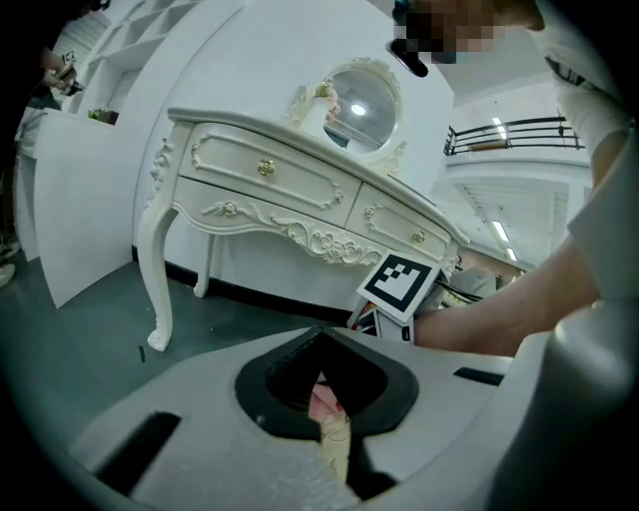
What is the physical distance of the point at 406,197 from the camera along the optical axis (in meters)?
0.324

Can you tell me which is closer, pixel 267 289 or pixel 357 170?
pixel 357 170

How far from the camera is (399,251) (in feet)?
1.256

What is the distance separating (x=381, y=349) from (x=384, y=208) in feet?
1.117

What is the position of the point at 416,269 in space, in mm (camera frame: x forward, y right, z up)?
(127, 91, -16)

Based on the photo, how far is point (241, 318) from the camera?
2.268ft

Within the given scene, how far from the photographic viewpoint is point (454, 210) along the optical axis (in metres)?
3.316

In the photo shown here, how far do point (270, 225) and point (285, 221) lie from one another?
32mm

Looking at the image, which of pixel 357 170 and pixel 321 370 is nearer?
pixel 321 370

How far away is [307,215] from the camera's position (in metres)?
0.320

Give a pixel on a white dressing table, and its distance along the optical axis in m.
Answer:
(291, 190), 0.288 m

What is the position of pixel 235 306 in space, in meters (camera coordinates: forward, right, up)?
(0.744, -0.468, -0.301)

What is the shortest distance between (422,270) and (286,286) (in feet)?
2.574

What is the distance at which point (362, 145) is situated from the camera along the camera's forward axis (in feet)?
2.141

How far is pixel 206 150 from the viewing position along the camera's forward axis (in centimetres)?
21.5

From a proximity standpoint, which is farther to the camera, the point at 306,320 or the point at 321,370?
the point at 306,320

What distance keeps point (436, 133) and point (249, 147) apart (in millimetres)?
1129

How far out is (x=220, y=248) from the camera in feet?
2.291
